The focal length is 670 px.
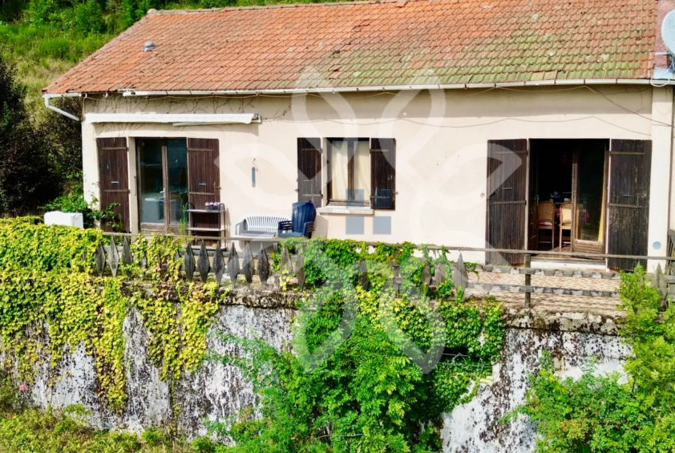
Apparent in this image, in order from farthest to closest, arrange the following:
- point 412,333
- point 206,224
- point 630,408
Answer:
point 206,224, point 412,333, point 630,408

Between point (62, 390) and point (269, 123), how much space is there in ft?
17.9

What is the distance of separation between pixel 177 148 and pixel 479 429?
7.76 meters

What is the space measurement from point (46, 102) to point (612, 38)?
410 inches

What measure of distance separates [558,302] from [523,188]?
2.72 meters

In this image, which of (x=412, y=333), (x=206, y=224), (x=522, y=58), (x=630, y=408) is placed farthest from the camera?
(x=206, y=224)

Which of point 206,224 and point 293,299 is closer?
point 293,299

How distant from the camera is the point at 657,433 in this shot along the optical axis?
22.0 ft

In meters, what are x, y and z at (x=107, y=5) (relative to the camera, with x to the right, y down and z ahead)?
(-9.91, -9.55, 29.58)

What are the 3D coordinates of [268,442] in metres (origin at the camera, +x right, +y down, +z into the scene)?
(-0.84, 2.66, 8.39)

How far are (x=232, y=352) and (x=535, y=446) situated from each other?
166 inches

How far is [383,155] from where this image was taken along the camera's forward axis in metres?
11.3

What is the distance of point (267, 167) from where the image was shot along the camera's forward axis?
12.0 metres

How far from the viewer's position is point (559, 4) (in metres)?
12.1

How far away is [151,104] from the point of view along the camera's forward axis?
12.7 metres

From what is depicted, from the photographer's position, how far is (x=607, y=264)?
10052 millimetres

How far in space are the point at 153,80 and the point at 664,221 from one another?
9080mm

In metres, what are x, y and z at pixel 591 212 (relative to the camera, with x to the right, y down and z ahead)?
(4.29, -0.23, 11.15)

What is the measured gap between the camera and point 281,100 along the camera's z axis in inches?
464

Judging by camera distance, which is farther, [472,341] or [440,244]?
[440,244]

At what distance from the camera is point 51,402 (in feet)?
35.7

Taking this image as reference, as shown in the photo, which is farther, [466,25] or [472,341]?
[466,25]

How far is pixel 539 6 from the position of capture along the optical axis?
12.2m
